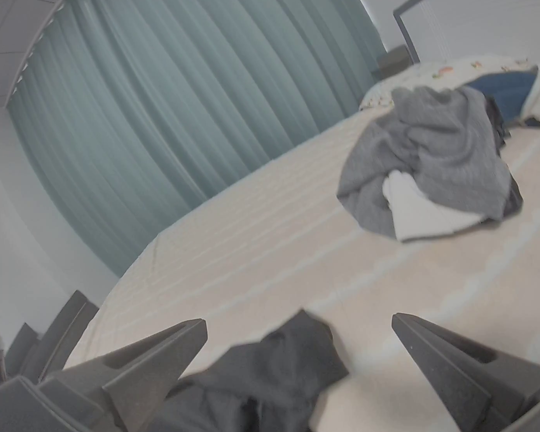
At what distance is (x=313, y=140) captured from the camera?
0.958m

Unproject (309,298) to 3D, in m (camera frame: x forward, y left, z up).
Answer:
(0.217, -0.044, -0.094)

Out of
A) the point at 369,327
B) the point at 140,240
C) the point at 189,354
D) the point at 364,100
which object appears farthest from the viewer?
the point at 140,240

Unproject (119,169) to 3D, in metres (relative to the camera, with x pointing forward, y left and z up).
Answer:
(1.478, 1.272, 0.389)

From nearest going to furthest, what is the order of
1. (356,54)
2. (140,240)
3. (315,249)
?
(315,249)
(356,54)
(140,240)

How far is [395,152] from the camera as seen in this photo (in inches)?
8.76

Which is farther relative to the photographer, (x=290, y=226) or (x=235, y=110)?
(x=235, y=110)

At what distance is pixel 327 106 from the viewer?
1226 mm

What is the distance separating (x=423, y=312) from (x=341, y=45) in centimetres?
159.7

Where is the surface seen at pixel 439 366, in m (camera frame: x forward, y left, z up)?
(0.047, -0.060, -0.055)

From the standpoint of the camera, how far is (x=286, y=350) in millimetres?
150

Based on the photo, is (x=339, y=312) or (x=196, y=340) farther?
(x=339, y=312)

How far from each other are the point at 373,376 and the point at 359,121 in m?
0.910

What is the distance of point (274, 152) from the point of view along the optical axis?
1.390m

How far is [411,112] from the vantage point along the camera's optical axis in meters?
0.188

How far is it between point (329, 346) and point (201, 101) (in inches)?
59.36

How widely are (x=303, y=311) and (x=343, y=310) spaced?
4.1 cm

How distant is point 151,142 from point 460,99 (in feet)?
5.624

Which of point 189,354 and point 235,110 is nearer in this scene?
point 189,354

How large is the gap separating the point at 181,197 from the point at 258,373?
162.1cm

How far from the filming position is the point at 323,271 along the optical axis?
237 mm

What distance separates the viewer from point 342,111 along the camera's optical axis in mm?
1259

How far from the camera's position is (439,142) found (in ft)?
0.515
